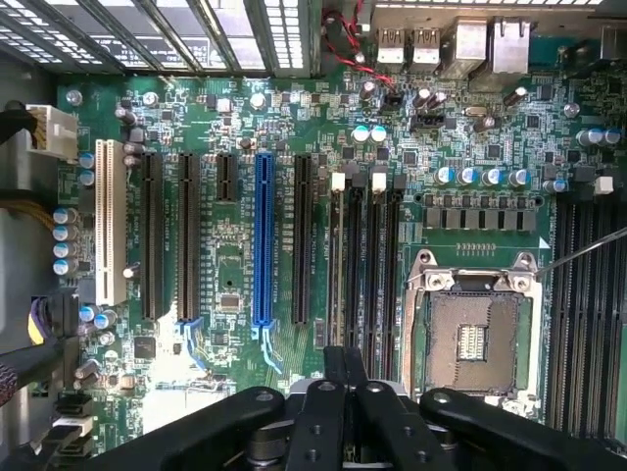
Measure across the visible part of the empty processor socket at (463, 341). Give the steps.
Physical size ≈ 4.9 cm
Edges: (429, 339), (515, 345)
Size in the image = √((515 − 429)² + (345 − 339)²) = 86 px
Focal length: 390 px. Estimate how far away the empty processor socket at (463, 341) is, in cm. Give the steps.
Depth = focal length × physical size / size in the image = 390 × 4.9 / 86 = 22.2 cm
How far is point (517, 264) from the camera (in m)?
0.212
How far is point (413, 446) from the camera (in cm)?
7.8
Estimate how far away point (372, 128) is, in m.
0.210
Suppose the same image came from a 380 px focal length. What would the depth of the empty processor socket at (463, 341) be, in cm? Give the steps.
Depth = focal length × physical size / size in the image = 380 × 4.9 / 86 = 21.7 cm
